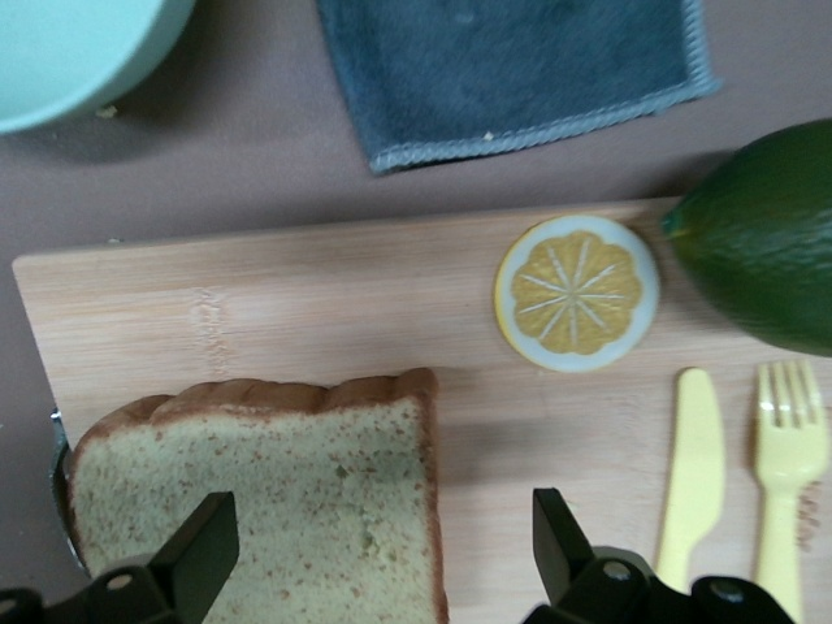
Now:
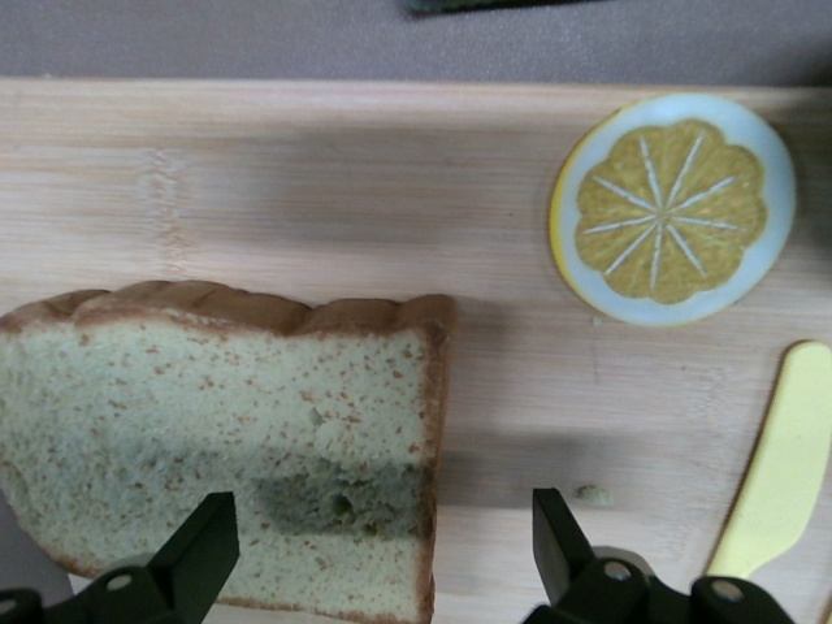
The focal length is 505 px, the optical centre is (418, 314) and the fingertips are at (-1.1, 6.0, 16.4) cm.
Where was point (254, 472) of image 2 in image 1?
[296, 523]
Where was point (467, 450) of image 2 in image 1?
[459, 483]
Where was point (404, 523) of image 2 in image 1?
[418, 546]
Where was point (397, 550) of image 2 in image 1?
[414, 571]
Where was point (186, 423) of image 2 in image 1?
[241, 490]
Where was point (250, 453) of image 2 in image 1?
[292, 507]
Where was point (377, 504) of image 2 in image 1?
[395, 534]
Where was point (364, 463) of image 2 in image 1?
[382, 503]
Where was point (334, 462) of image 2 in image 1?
[358, 505]
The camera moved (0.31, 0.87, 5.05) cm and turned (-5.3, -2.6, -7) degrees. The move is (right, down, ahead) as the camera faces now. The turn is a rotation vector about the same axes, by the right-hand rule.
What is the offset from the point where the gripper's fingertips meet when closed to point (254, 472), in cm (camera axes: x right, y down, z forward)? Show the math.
Match in image 1: (296, 523)
Lens distortion: small
Corrected for the turn = (296, 523) rotated by (5.3, 2.6, 7) degrees = (303, 454)
Disparity in x = 303 - 254 = 49 px
Pixels from centre = 303 - 418 = -115 px
Depth = (focal length * move right - pixels from centre * move ahead) / disparity = (505 * 0.31 - (-115) * 5.05) / 49 = (156.55 - (-580.75)) / 49 = 737.3 / 49 = 15.0 cm
Right of the camera = (x - centre x) * depth / focal length = (254 - 418) * 15.0 / 505 = -4.9 cm
Down from the camera = (y - centre y) * depth / focal length = (472 - 314) * 15.0 / 505 = 4.7 cm
Offset = (right, down, depth) - fingertips = (-4.9, 4.7, 15.0) - (-1.1, 6.0, 16.4) = (-3.8, -1.3, -1.4) cm
Would closing now pinch that exact spot? maybe
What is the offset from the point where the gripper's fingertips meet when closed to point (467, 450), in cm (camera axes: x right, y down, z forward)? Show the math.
Match in image 1: (459, 483)
Lens distortion: small
Corrected for the turn = (459, 483) rotated by (5.3, 2.6, 7) degrees = (463, 438)
Disparity in y = 438 - 450 = -12 px
Pixels from centre = 438 - 314 = 124 px
Depth = (focal length * move down - pixels from centre * move ahead) / disparity = (505 * 0.87 - 124 * 5.05) / (-12) = (439.35 - 626.2) / (-12) = -186.85 / (-12) = 15.6 cm
Right of the camera = (x - centre x) * depth / focal length = (467 - 418) * 15.6 / 505 = 1.5 cm
Down from the camera = (y - centre y) * depth / focal length = (450 - 314) * 15.6 / 505 = 4.2 cm
Offset = (right, down, depth) - fingertips = (1.5, 4.2, 15.6) - (-1.1, 6.0, 16.4) = (2.6, -1.8, -0.8) cm
Would closing now pinch that exact spot? maybe
